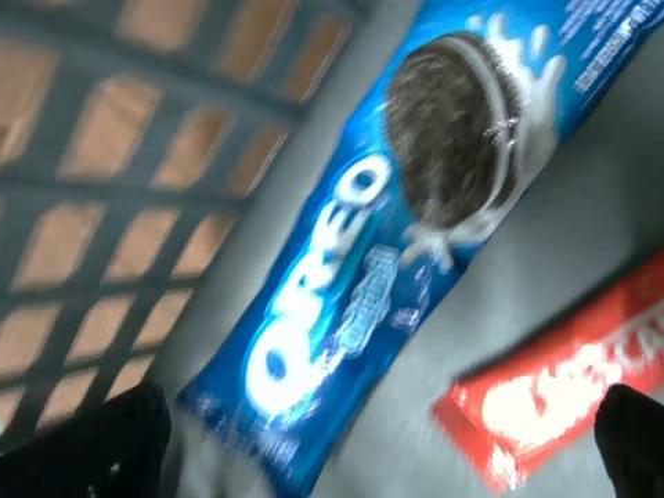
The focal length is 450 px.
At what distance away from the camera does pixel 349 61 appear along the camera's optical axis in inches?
5.42

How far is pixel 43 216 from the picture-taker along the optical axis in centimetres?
11.2

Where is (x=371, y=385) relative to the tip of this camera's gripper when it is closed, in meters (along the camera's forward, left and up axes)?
(0.049, -0.004, -0.010)

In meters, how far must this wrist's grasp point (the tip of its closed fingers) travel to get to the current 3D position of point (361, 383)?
0.045

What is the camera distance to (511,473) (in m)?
0.133

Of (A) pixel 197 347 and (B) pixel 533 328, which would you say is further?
(A) pixel 197 347

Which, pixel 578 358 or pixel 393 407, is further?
pixel 393 407

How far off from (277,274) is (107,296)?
52mm

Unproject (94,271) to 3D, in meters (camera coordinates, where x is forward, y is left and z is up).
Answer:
(0.135, 0.067, -0.007)

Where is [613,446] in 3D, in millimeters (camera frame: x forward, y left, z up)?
(84, -56, -39)

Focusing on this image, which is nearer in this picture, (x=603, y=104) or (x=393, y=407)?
(x=603, y=104)

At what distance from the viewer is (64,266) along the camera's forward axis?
126 mm

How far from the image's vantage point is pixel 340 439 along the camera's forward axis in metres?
0.166

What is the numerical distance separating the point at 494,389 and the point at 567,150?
0.073 m

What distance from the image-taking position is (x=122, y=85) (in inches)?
4.01

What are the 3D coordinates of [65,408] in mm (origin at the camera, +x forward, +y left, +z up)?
(171, 95, -58)

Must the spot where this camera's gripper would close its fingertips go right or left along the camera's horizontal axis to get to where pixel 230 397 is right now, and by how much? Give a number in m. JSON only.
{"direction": "left", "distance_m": 0.043}

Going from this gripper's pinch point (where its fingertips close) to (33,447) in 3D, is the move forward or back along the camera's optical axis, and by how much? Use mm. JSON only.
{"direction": "back", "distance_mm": 23}

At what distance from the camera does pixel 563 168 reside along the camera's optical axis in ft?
0.384

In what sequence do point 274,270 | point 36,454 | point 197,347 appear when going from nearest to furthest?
point 36,454, point 274,270, point 197,347

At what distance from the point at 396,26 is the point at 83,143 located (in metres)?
0.089

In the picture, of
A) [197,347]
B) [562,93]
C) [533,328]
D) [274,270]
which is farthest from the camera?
[197,347]

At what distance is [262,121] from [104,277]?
0.065m

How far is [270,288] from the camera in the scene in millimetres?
149

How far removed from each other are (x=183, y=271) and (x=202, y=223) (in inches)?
0.85

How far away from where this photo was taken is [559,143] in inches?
4.21

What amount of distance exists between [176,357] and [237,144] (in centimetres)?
10.5
